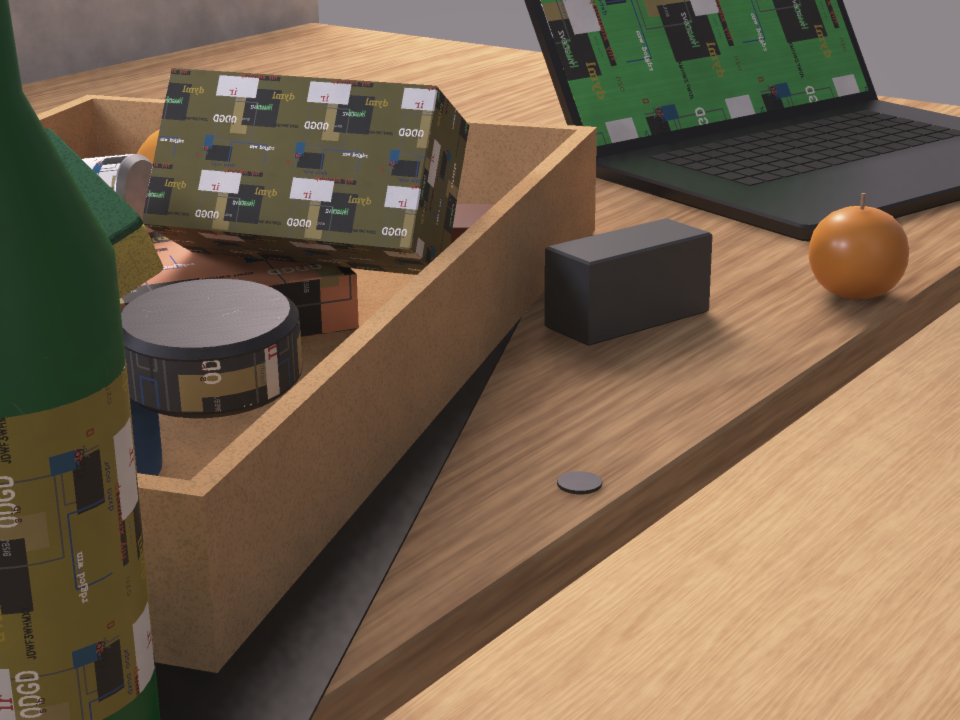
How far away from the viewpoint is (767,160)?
1282 millimetres

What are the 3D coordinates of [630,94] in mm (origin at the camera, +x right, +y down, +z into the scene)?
(124, -219, 1332)

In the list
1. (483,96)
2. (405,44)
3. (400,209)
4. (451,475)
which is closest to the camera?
(451,475)

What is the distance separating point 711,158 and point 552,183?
0.310 metres

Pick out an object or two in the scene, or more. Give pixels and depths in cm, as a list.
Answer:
- laptop [743, 109]: 139.5 cm
- block [627, 280]: 94.3 cm

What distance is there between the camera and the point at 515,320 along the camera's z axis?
38.24 inches

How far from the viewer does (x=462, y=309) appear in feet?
2.846

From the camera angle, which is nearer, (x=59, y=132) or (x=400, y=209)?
(x=400, y=209)

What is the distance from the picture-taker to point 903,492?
9.296ft

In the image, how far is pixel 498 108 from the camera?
1523 millimetres

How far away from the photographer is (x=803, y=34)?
4.779 feet

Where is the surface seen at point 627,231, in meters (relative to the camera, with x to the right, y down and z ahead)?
(0.089, -0.078, 0.977)

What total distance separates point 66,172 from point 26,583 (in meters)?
0.125

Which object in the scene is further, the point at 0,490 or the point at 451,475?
the point at 451,475

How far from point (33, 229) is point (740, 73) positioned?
3.368 feet

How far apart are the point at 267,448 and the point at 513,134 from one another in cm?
53.7

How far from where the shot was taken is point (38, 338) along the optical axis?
1.530 ft

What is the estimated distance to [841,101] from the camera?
4.800 ft
